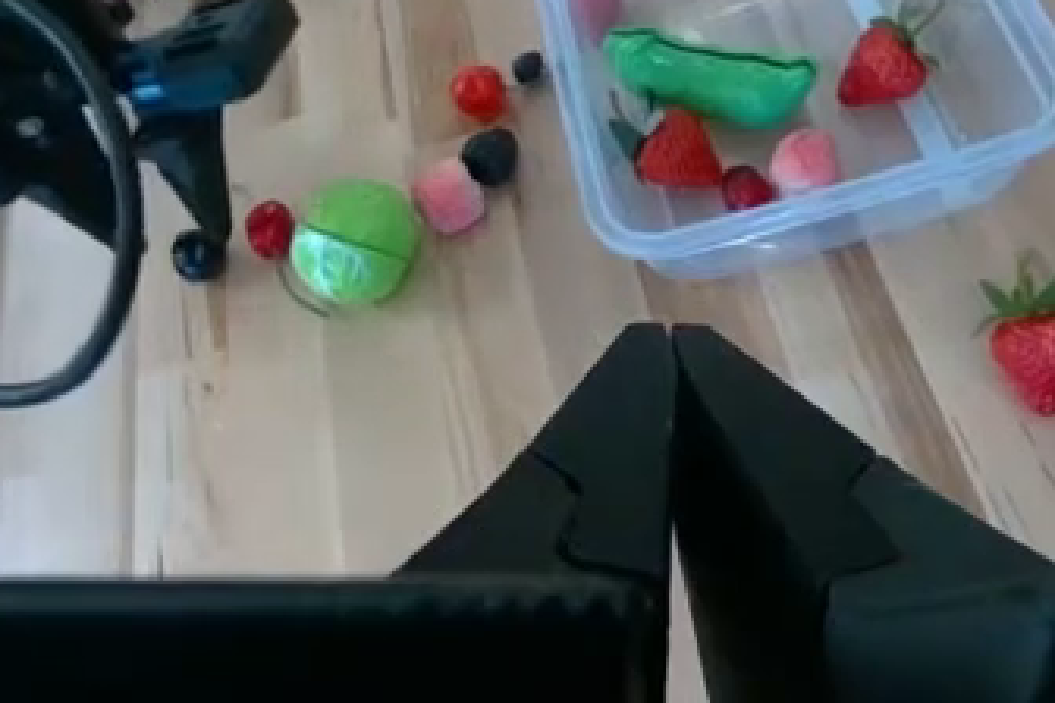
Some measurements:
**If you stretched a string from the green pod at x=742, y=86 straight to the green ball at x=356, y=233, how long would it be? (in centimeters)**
approx. 16.5 centimeters

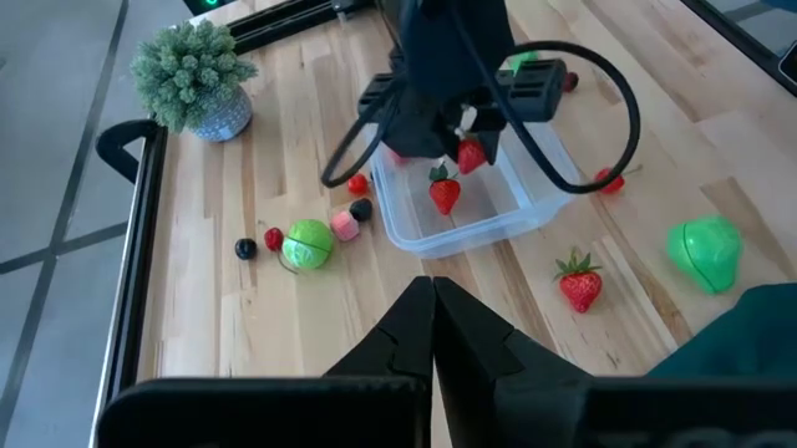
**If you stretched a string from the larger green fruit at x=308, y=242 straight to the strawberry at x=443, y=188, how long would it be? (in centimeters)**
approx. 14.7 centimeters

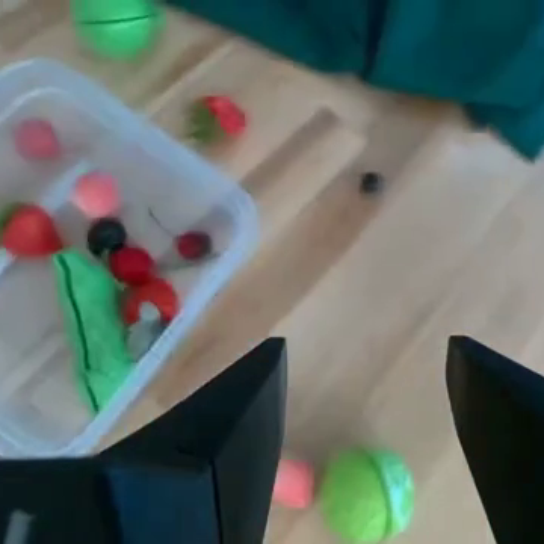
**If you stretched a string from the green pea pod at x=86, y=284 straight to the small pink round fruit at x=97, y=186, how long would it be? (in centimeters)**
approx. 7.5 centimeters

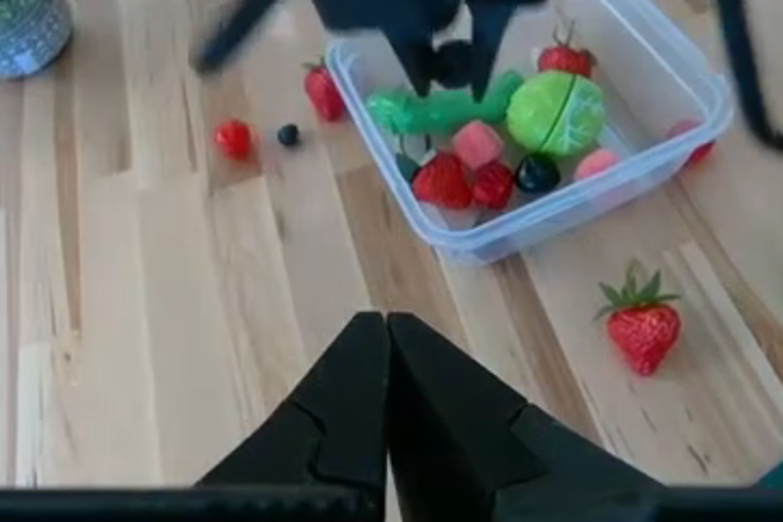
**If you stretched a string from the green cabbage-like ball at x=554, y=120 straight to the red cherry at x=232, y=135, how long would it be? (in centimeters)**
approx. 20.4 centimeters

